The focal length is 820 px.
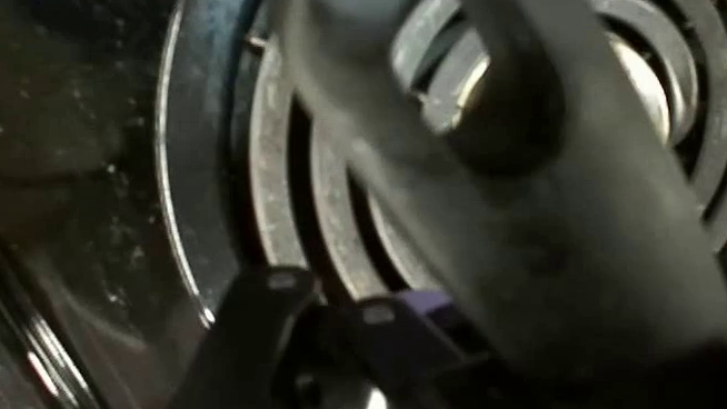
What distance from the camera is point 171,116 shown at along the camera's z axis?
172 mm

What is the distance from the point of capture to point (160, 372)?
0.612ft

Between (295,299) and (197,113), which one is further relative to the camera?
(197,113)

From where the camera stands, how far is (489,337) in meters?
0.116

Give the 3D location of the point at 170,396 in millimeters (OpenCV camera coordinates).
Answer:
(-42, 42, 188)

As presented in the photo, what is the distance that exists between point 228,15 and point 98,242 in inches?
2.14

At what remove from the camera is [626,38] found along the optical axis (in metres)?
0.189

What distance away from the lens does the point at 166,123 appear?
17.3cm

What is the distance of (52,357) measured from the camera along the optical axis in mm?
178

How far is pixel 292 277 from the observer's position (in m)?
0.131

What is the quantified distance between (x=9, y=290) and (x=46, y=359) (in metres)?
0.016

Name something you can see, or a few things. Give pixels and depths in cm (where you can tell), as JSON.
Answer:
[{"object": "bare coil burner", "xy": [724, 55], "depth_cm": 19.2}, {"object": "handle", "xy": [575, 245]}]

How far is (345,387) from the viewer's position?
0.116 meters

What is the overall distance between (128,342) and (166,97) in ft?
0.177

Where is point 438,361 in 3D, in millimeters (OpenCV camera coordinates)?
(10, 21, 108)

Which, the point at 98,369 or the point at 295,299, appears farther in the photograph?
the point at 98,369

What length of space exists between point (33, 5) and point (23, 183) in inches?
1.38
